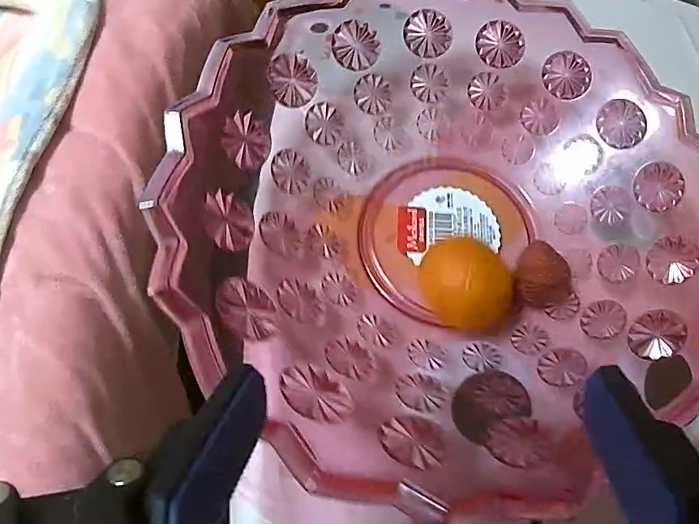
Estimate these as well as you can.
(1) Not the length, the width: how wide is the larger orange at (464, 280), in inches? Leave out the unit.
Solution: 1.4
